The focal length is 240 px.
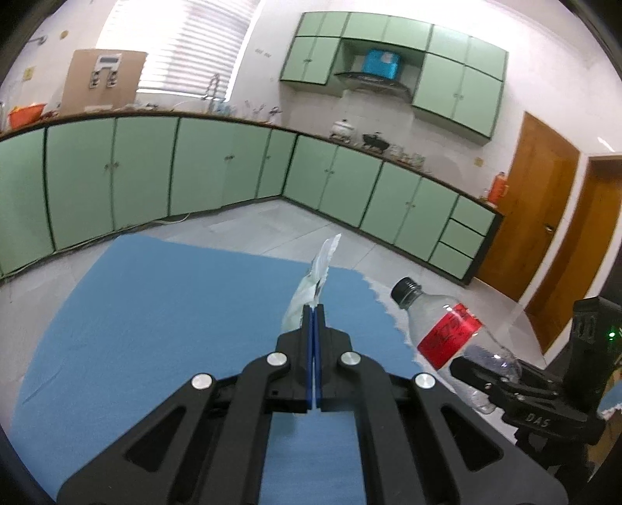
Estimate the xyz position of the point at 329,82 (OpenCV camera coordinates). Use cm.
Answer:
(18.8, -185.6, 206.8)

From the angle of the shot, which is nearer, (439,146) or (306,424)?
(306,424)

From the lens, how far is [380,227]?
7.146ft

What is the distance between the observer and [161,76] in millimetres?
1178

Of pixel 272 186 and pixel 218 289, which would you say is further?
pixel 272 186

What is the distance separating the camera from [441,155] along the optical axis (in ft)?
6.991

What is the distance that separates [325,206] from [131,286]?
86.66 inches

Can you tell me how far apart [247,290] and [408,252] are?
1998 millimetres

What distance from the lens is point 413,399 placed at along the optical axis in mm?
63

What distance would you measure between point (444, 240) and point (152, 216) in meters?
2.329

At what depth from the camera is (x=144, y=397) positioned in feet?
0.570

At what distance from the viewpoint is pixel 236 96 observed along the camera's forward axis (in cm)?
193.1

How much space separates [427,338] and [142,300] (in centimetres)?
36.6

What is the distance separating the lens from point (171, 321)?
0.918 feet

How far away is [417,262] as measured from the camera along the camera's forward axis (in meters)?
2.089

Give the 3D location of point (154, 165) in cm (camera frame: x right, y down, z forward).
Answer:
(-97.5, -55.9, 117.1)

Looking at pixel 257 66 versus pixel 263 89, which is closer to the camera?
pixel 257 66

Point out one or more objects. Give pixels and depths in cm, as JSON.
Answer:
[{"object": "bottle", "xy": [447, 334], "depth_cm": 16.0}, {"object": "blue mat", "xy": [156, 311], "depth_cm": 28.2}]
